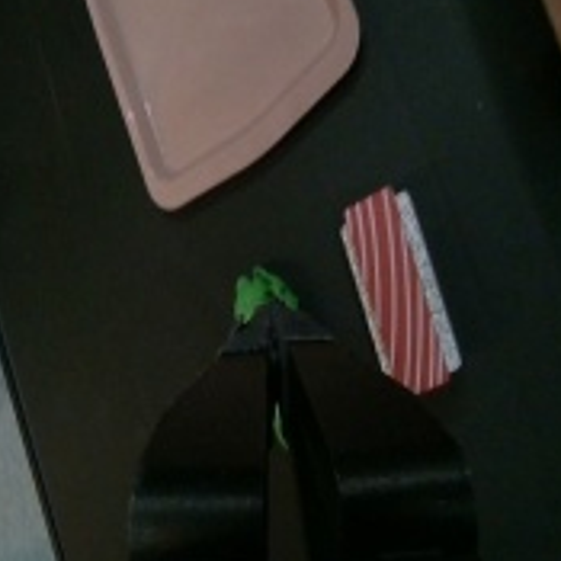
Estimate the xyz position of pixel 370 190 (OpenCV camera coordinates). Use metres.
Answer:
(0.049, -0.037, 0.282)

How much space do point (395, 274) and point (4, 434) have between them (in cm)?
40.7

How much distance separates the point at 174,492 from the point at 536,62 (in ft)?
0.835

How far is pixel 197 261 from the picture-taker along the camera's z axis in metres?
0.317

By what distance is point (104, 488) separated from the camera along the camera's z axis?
339 millimetres

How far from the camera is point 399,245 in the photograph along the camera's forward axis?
0.819 ft

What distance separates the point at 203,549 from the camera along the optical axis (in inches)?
2.77

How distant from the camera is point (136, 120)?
1.062 ft

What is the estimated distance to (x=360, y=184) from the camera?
0.931ft

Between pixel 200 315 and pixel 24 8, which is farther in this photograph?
pixel 24 8

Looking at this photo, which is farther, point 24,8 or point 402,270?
point 24,8

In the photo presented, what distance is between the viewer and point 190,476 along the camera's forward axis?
73 millimetres

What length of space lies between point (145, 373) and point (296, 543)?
124 mm

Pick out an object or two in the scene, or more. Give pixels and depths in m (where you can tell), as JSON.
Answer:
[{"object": "small red-pink striped block", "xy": [405, 286], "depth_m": 0.249}, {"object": "pea", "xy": [254, 296]}]

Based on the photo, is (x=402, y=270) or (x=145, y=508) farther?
(x=402, y=270)

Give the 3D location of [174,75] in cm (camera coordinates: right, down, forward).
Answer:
(-6.8, -9.9, 31.9)

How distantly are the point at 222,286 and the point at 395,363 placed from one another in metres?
0.114

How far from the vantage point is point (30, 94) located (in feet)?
1.205
